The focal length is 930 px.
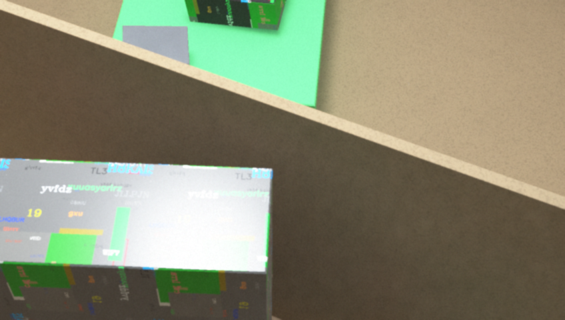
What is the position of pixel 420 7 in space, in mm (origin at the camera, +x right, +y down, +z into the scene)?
(121, -133, 809)

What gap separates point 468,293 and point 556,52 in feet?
1.124

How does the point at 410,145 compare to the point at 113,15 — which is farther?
the point at 113,15

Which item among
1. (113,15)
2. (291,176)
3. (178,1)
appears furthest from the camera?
(113,15)

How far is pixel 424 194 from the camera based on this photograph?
1.499 ft

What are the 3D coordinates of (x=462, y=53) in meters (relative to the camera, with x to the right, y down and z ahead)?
(0.150, -0.089, 0.777)

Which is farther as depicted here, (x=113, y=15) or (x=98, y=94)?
(x=113, y=15)

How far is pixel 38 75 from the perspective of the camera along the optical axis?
1.730 feet

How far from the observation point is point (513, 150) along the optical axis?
71.5 centimetres

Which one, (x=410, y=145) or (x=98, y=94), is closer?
(x=410, y=145)

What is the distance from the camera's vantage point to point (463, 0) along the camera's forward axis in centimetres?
81.5

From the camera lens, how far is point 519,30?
0.794 m

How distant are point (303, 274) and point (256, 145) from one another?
117 mm

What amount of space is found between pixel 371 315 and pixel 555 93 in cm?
28.7

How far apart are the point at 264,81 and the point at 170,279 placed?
0.292 meters

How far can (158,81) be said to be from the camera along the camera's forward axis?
1.580ft

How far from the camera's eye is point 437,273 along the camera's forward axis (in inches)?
19.86

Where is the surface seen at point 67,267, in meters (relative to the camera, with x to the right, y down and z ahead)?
(-0.096, 0.048, 0.415)

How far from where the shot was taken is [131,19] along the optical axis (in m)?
0.725

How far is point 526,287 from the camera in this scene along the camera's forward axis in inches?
18.87

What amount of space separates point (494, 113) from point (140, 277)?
404mm

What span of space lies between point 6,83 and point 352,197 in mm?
220

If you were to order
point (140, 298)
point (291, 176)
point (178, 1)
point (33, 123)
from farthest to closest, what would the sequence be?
point (178, 1)
point (33, 123)
point (291, 176)
point (140, 298)
